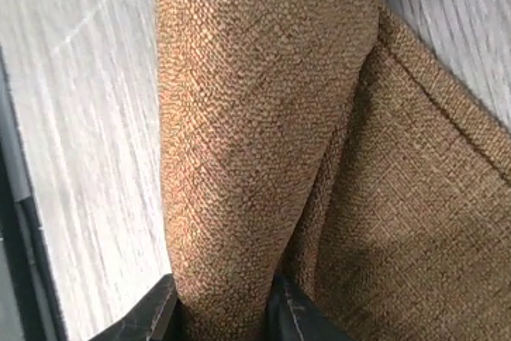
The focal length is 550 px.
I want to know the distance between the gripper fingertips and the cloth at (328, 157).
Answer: The gap is 4.6 cm.
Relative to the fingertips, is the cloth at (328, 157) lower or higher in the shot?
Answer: In the shot, the cloth at (328, 157) appears higher than the fingertips.
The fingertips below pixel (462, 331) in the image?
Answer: No.
